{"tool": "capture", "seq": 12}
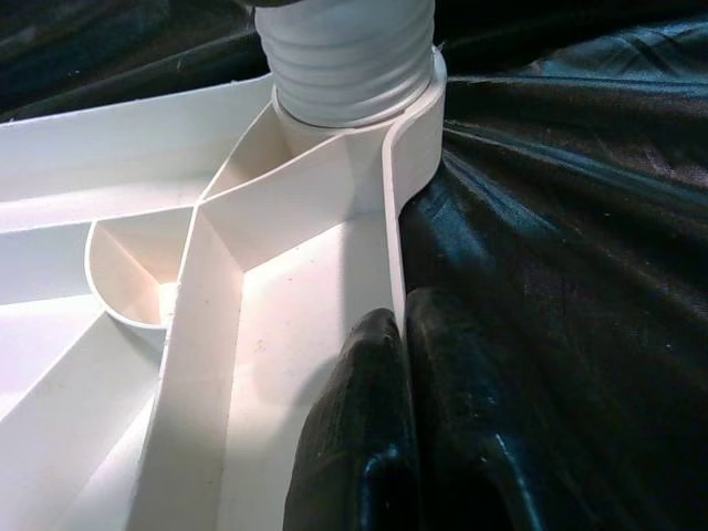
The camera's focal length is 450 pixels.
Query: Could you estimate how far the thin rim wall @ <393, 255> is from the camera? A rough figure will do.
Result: It's about 12 cm away.
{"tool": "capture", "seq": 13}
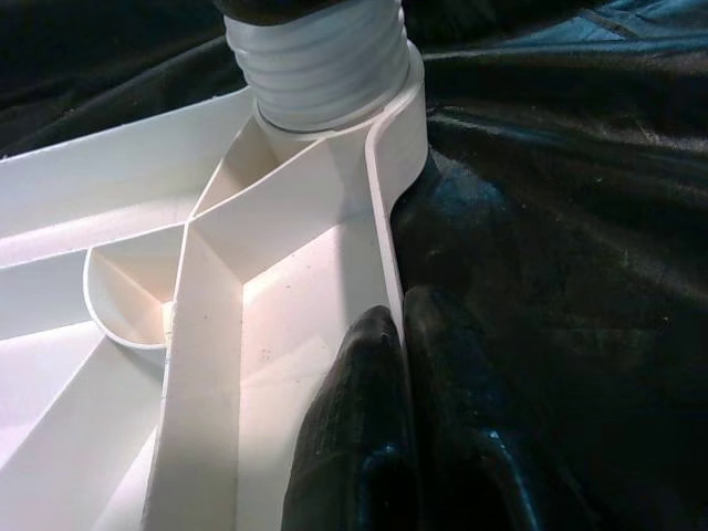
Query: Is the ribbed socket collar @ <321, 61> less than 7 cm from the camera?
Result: No
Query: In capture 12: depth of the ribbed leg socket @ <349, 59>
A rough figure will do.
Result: Roughly 11 cm.
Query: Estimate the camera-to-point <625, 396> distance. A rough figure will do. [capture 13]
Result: Depth: 10 cm.
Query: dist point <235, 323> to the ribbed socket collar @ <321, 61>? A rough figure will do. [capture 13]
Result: approx 8 cm
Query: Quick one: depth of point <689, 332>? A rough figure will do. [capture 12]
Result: The camera is 11 cm from point <689, 332>.
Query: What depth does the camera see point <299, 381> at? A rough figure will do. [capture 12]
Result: It's about 13 cm away.
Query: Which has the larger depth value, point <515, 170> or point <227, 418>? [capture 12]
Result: Point <515, 170> is farther.
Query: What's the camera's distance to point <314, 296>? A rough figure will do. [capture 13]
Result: It's 15 cm away.
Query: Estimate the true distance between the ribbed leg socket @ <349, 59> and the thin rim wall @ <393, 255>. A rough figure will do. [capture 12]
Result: Around 5 cm.
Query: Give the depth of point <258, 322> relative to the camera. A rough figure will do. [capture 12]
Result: Roughly 14 cm.
